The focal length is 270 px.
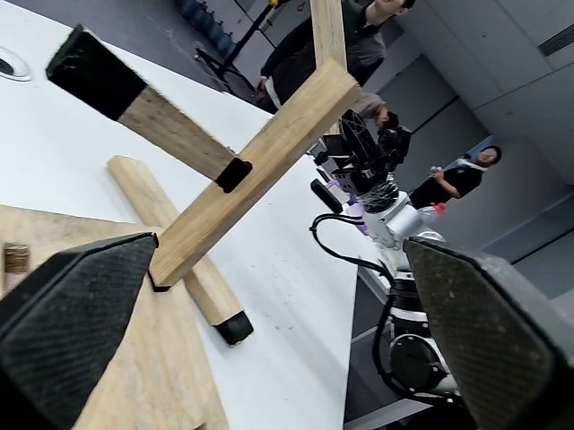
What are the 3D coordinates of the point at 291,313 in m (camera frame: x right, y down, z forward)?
(0.004, 0.124, 0.405)

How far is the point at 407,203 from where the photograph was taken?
15.64 inches

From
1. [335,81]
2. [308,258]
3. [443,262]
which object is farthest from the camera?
[308,258]

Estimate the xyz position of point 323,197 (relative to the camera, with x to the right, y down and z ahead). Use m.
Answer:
(0.131, -0.122, 1.014)

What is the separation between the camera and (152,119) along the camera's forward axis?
15.6 cm

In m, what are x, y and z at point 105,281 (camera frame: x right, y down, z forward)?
(-0.047, 0.013, 0.070)

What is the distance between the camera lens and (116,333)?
0.248ft

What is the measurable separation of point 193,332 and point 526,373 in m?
0.228

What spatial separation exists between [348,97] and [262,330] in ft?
0.891

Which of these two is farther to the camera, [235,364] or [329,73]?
[235,364]

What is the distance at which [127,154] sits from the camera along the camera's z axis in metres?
0.357

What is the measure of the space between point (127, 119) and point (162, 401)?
6.97 inches

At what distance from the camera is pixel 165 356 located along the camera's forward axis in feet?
0.652

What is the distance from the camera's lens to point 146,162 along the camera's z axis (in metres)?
0.375

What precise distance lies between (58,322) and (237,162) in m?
0.159

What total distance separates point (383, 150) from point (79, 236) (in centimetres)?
34.9

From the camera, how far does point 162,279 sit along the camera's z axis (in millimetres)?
226

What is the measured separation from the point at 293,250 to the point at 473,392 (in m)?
0.497

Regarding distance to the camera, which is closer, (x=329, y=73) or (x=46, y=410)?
(x=46, y=410)

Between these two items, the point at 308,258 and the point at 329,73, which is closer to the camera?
the point at 329,73

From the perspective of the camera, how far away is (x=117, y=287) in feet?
0.246

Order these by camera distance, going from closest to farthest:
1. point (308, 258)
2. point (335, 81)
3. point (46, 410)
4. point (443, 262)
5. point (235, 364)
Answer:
1. point (46, 410)
2. point (443, 262)
3. point (335, 81)
4. point (235, 364)
5. point (308, 258)

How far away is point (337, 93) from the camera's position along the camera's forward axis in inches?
7.47
